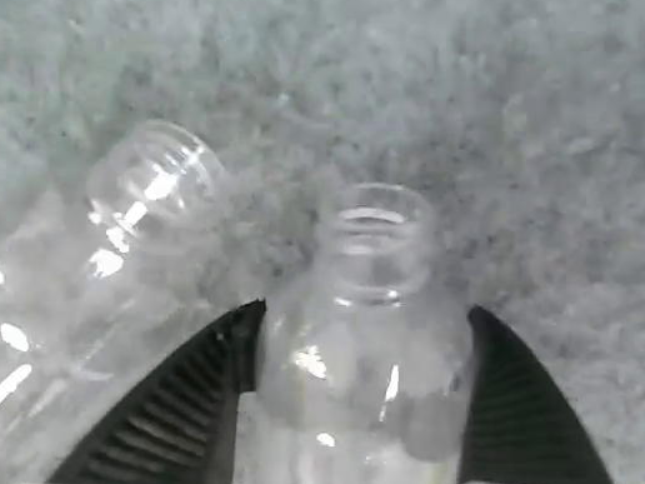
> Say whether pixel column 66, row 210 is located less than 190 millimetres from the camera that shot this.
yes
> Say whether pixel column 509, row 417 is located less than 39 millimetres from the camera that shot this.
no
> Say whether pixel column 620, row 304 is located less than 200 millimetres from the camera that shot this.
yes
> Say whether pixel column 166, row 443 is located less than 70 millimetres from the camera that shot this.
no
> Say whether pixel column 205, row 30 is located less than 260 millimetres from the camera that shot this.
yes
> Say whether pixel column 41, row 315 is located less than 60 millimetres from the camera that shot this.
no
